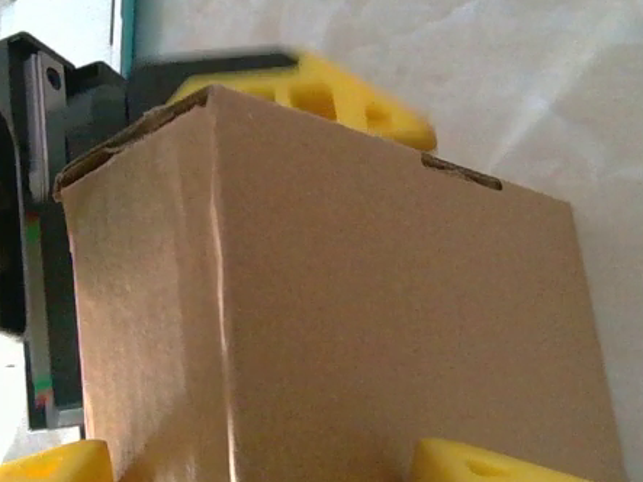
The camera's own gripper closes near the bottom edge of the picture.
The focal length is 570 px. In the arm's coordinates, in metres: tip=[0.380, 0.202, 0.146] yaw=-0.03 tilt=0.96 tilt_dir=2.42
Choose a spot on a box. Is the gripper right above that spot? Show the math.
Box: pixel (311, 296)
Where the gripper would land: (262, 468)
Gap right in the picture ≈ 0.011 m
Gap up in the picture ≈ 0.028 m
Picture right, in the arm's axes = (cos(yaw), sin(yaw)) = (cos(-0.03), sin(-0.03)) = (1.000, -0.030)
Picture up, in the arm's axes = (-sin(yaw), cos(yaw)) = (0.030, 1.000)
Move = gap right × picture right + gap up × picture up = 0.011 × (1.000, -0.030) + 0.028 × (0.030, 1.000) = (0.012, 0.028) m
New position = tip + move = (0.380, 0.202) + (0.012, 0.028) = (0.392, 0.230) m
Length of the move = √(0.012² + 0.028²) = 0.030 m
Lined up (within 0.02 m)? 0.030 ≥ 0.02, so no
